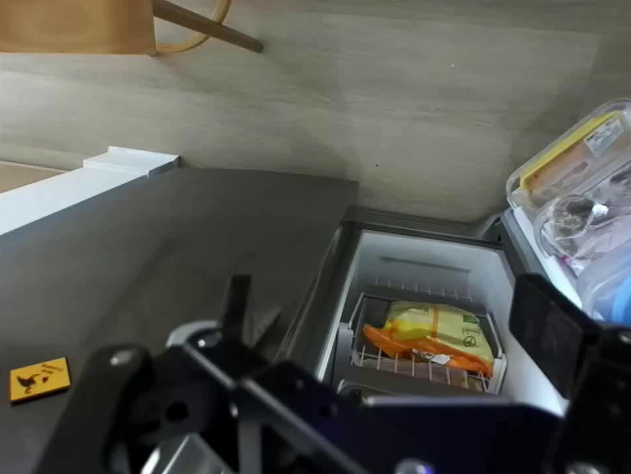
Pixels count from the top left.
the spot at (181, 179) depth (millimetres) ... 1298
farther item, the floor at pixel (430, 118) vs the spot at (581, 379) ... floor at pixel (430, 118)
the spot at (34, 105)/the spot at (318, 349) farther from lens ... spot at (34, 105)
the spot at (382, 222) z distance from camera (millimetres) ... 1402
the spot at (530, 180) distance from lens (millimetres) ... 1057
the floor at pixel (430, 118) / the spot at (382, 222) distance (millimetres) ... 311
